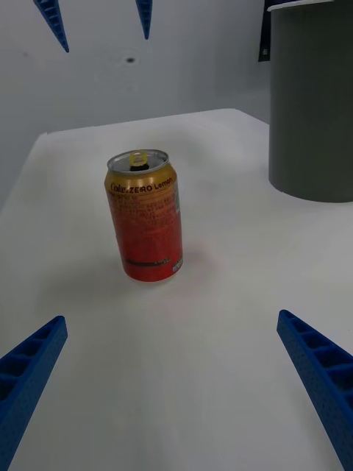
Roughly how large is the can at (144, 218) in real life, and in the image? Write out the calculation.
Actual size ~ 12.7 cm
Endpoints: (138, 150), (150, 281)
Apparent size = sqrt((150 - 138)**2 + (281 - 150)**2) = 132 px
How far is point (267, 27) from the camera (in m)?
1.25
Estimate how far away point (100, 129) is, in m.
0.86
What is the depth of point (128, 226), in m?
0.26
